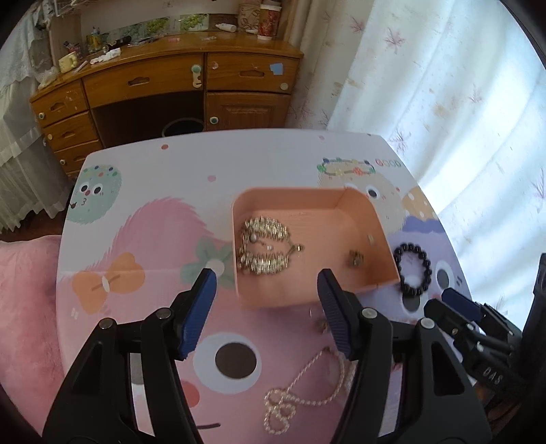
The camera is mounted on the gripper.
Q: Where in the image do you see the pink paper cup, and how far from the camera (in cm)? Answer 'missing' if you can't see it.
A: missing
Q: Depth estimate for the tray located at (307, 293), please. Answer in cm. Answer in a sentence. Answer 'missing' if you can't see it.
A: In camera coordinates, the tray located at (307, 293) has a depth of 22.3 cm.
